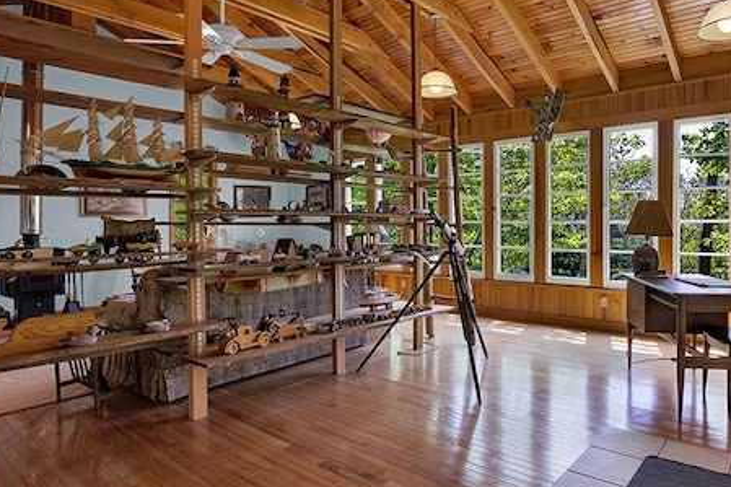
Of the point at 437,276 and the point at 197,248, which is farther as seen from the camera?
the point at 437,276

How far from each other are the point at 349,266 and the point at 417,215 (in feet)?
2.63

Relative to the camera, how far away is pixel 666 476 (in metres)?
2.41

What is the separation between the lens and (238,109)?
12.9 ft

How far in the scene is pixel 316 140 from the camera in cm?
445

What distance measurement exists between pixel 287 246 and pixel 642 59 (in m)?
4.54

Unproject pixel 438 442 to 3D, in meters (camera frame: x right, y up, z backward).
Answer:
(0.45, -1.18, -2.96)

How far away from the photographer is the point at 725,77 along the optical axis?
4.78 m

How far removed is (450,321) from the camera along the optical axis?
21.6 feet

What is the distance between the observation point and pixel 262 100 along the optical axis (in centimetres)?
376

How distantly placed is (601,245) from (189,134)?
4747 millimetres

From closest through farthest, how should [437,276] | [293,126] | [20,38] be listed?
[20,38]
[293,126]
[437,276]

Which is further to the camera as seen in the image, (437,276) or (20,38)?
(437,276)

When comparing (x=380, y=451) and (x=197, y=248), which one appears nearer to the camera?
(x=380, y=451)

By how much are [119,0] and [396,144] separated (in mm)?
3548

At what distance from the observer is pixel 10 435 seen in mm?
3427

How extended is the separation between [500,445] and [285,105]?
2.83m

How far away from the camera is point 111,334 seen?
135 inches

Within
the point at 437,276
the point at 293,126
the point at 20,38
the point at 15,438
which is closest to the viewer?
the point at 20,38

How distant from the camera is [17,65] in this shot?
22.5 feet

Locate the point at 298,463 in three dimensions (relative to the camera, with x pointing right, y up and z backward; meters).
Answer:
(-0.35, -1.20, -2.83)

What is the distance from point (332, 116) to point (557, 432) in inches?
115

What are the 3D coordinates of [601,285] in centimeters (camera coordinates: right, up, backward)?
(290, -52, -578)
